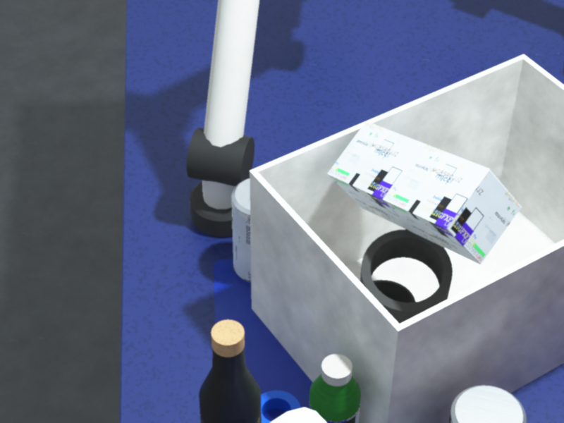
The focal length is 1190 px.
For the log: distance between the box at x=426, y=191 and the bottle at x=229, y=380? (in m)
It comes to 0.27 meters.
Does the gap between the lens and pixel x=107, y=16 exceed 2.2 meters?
Yes
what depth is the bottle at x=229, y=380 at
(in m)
I'd say 1.11 meters.
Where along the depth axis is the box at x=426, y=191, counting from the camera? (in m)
About 1.18 meters from the camera.
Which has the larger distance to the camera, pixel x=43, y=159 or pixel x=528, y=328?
Pixel x=43, y=159.
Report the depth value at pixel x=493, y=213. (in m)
1.17 meters, roughly.
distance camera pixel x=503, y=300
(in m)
I'd say 1.18 meters.
